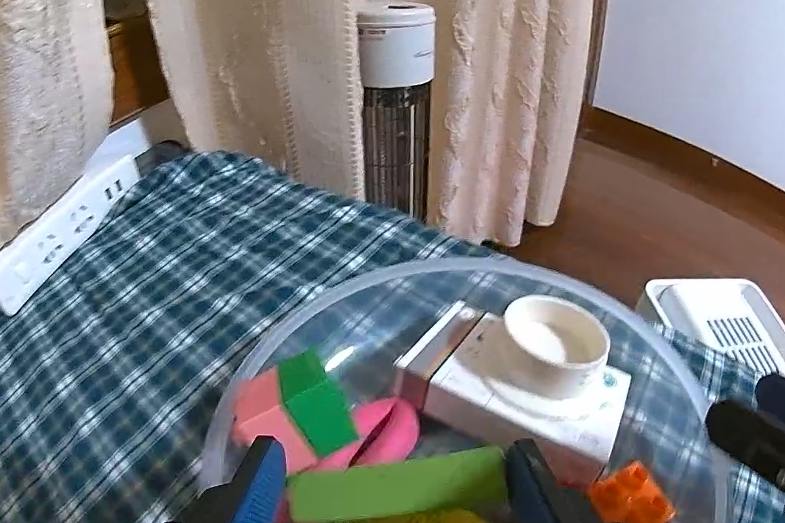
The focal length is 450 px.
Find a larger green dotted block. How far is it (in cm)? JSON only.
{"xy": [315, 404], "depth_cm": 16.6}
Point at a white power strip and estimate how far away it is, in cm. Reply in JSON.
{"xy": [20, 268], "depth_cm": 27.5}
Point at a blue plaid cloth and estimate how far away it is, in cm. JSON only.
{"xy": [69, 413], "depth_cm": 21.5}
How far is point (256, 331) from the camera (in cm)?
25.3
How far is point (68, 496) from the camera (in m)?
0.181
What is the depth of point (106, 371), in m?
0.237
